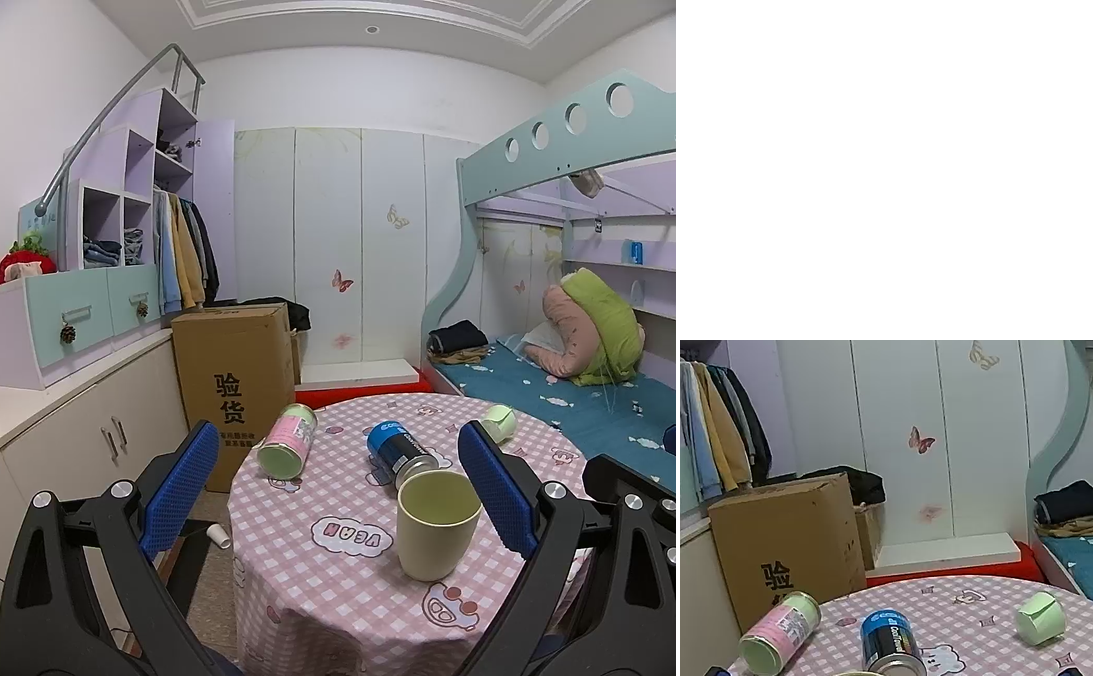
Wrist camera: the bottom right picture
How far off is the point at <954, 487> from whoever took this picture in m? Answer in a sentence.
That's 1.91 m.
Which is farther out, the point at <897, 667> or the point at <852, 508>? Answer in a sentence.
That would be the point at <852, 508>.
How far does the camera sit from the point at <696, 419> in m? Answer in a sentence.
It's about 1.36 m away.
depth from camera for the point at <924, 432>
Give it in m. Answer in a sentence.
That's 1.87 m.
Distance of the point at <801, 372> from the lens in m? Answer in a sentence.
The camera is 1.85 m from the point at <801, 372>.
